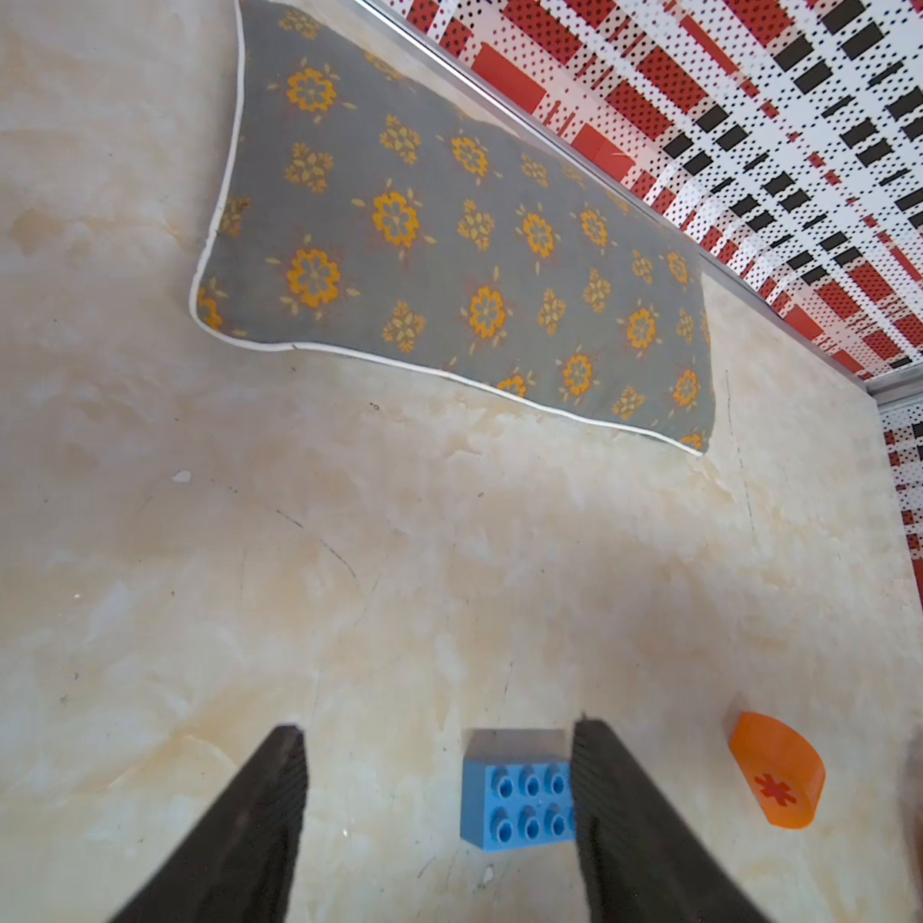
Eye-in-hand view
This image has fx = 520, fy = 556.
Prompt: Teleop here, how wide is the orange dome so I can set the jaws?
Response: It's about 4.9 centimeters across.

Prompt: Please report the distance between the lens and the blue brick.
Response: 24.4 centimeters.

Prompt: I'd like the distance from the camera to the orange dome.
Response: 34.4 centimeters, roughly.

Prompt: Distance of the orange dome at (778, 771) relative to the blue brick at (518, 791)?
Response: I'd say 21.8 centimeters.

